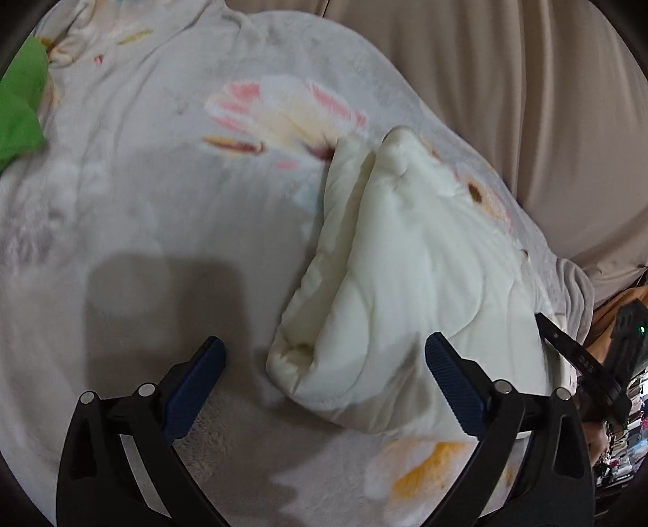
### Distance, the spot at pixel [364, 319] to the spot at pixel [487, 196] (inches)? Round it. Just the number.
15

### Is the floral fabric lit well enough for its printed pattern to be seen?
Yes, well enough

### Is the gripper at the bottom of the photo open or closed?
The gripper is open.

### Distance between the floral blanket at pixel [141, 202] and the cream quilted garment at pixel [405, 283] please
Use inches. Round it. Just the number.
6

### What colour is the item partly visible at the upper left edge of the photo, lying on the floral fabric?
It is bright green.

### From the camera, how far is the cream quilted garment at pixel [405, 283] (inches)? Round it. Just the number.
5

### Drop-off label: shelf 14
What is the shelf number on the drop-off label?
Shelf 14

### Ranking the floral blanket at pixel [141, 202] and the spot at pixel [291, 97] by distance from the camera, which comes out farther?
spot at pixel [291, 97]

